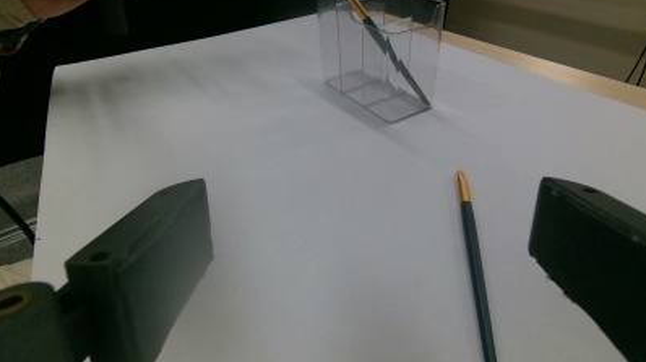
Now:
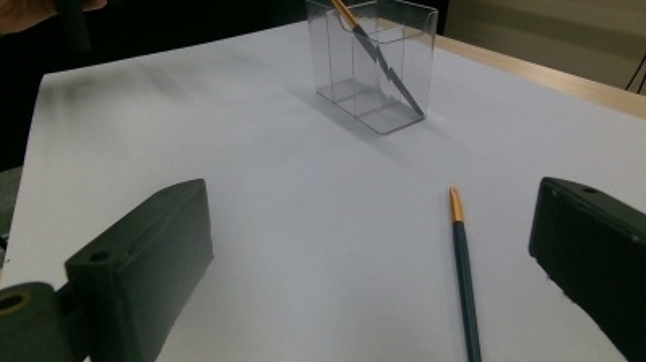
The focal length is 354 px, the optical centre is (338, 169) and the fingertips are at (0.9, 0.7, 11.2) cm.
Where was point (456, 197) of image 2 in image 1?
[464, 180]
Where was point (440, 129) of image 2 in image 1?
[446, 117]
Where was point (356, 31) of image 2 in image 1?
[366, 23]
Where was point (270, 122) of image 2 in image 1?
[281, 112]
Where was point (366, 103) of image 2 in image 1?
[374, 93]
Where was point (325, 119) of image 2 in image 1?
[334, 109]
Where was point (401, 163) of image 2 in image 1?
[409, 151]
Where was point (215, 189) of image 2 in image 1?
[219, 184]
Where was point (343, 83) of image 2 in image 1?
[351, 75]
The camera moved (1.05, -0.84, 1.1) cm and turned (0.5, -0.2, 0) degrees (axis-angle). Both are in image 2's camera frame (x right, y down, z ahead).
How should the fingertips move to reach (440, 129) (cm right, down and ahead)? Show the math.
Same point in image 1: (446, 117)
Lens distortion: small
With the camera's turn undone = (446, 117) rotated by (-0.5, 0.2, 0) degrees = (447, 120)
Disparity in y = 120 - 129 = -9 px, too small to triangulate
Depth by eye ≈ 32.8 cm
Right of the camera = (x - centre x) * depth / focal length = (440 - 338) * 32.8 / 354 = 9.5 cm
Down from the camera = (y - centre y) * depth / focal length = (129 - 169) * 32.8 / 354 = -3.7 cm
Offset = (right, down, depth) - fingertips = (9.5, -3.7, 32.8) - (0.9, 0.7, 11.2) = (8.6, -4.4, 21.6) cm
If I closed now, would that point be between the fingertips? no
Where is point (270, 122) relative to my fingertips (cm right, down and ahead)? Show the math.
Same point in image 1: (281, 112)
Lens distortion: small, but there's too little parallax to triangulate reliably
Depth by eye ≈ 35.7 cm
Right of the camera = (x - centre x) * depth / focal length = (270 - 338) * 35.7 / 354 = -6.9 cm
Down from the camera = (y - centre y) * depth / focal length = (122 - 169) * 35.7 / 354 = -4.7 cm
Offset = (right, down, depth) - fingertips = (-6.9, -4.7, 35.7) - (0.9, 0.7, 11.2) = (-7.8, -5.4, 24.5) cm
If I closed now, would that point be between the fingertips? no
